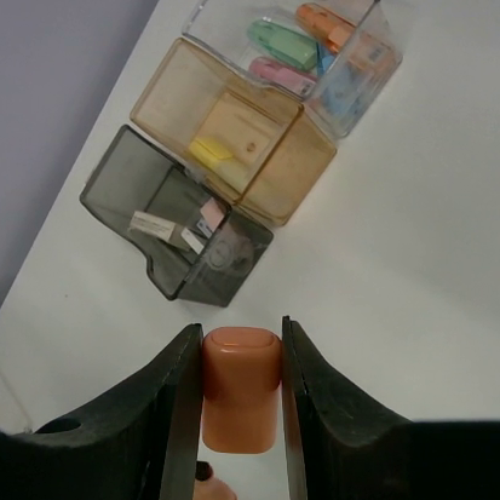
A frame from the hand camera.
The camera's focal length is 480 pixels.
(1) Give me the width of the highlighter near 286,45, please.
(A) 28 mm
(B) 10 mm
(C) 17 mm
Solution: A
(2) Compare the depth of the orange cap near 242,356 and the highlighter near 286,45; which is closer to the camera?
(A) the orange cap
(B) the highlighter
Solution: A
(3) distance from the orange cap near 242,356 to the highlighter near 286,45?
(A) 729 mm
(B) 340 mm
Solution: B
